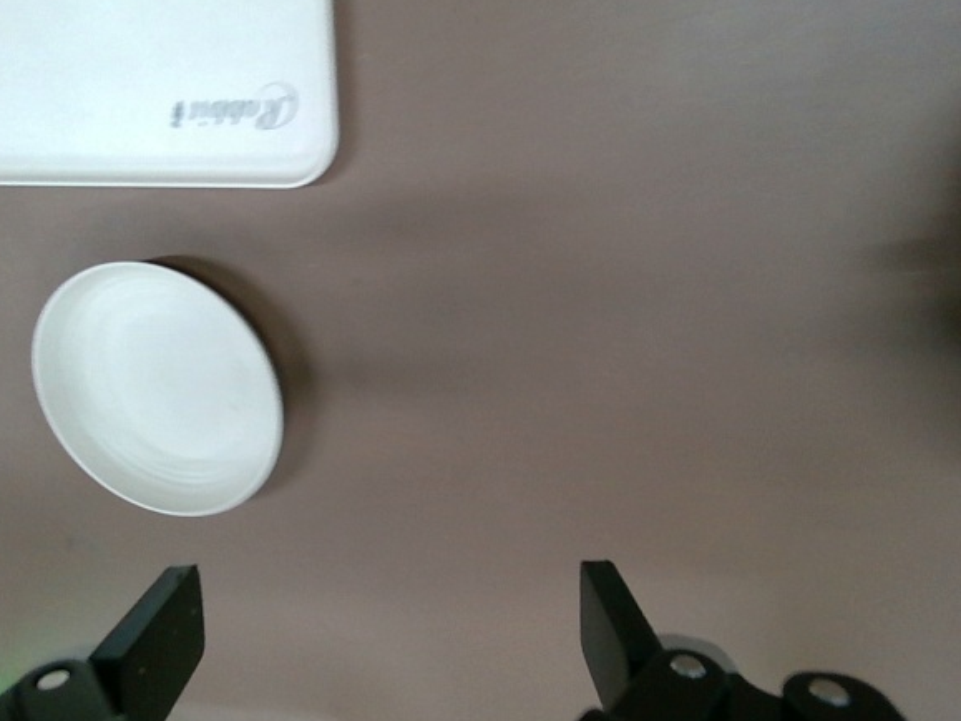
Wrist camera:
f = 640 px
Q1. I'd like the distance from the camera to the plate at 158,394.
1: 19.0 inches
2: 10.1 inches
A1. 1

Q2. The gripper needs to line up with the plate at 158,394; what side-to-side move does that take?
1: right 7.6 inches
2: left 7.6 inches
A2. 2

